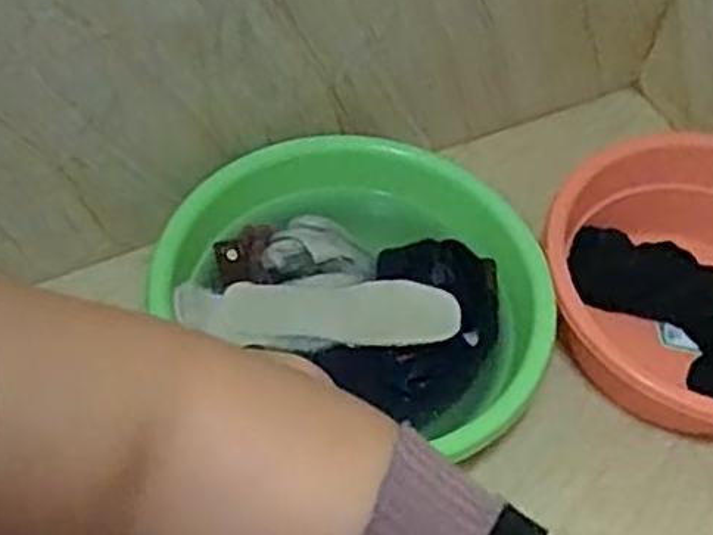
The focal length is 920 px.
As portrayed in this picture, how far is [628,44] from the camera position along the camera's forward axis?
1124mm

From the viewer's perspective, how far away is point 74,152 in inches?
33.43

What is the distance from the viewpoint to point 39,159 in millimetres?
834

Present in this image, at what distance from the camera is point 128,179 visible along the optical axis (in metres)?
0.901

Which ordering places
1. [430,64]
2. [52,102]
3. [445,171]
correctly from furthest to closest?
[430,64]
[445,171]
[52,102]

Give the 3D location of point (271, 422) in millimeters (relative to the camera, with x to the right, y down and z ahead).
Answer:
(-29, 54, 314)

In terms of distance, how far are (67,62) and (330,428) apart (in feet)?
1.830

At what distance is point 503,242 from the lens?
91.3 centimetres

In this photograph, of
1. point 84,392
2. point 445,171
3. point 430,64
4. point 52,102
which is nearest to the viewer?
point 84,392

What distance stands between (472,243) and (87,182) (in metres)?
0.381

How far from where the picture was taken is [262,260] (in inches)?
36.28

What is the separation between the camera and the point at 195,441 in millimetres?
301

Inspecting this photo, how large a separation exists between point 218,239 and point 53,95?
0.710 ft

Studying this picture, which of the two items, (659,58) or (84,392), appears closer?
(84,392)

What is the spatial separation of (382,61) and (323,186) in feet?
0.558

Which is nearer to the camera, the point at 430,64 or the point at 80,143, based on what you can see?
the point at 80,143

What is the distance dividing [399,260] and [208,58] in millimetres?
276

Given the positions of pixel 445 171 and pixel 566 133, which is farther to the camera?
pixel 566 133

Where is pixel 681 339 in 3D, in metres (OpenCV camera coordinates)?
(0.347, 0.078, 0.988)

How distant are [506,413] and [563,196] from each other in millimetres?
283

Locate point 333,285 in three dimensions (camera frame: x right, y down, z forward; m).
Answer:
(-0.023, 0.018, 0.911)

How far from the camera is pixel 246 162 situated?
0.937 m

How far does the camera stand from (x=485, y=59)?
109.4 cm
